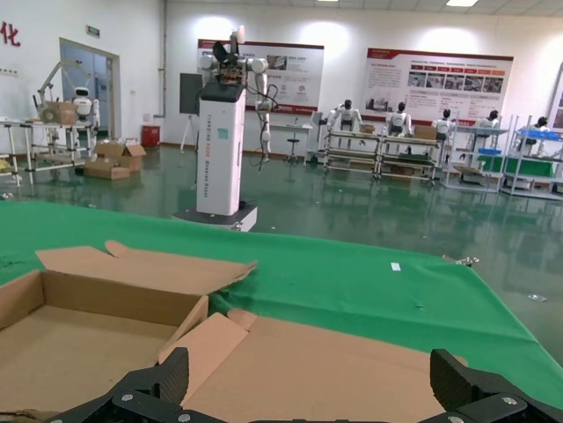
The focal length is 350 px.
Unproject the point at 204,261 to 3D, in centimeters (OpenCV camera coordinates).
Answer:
(-15.5, 9.4, 67.9)

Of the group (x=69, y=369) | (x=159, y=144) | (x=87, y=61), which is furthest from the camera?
(x=159, y=144)

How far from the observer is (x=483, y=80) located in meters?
6.081

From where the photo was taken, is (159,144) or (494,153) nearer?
(494,153)

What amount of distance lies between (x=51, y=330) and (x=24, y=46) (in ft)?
19.200

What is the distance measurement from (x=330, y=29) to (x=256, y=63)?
4435 mm

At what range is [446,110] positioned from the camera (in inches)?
243.28

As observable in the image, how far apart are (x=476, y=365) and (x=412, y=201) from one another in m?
4.593

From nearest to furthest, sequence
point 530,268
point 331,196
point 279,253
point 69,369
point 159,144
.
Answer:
point 69,369, point 279,253, point 530,268, point 331,196, point 159,144

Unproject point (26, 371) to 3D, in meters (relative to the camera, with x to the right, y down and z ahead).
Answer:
(-0.274, 0.168, 0.363)

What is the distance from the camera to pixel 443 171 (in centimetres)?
603.2

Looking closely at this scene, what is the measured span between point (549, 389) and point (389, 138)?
5880 mm

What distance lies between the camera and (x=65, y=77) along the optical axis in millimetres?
5323

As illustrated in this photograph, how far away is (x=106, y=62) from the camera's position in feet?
19.499

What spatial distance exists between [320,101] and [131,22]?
3708mm

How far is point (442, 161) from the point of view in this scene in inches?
235.97

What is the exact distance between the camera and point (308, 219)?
3.690 meters

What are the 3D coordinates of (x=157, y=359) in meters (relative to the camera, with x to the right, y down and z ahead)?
(-0.123, 0.142, 0.334)

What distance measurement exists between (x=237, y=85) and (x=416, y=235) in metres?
2.253

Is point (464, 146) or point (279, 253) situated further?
point (464, 146)

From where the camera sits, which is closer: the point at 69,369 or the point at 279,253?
the point at 69,369

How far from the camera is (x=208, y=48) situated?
21.614 ft

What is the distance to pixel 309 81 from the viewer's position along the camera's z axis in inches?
254.79
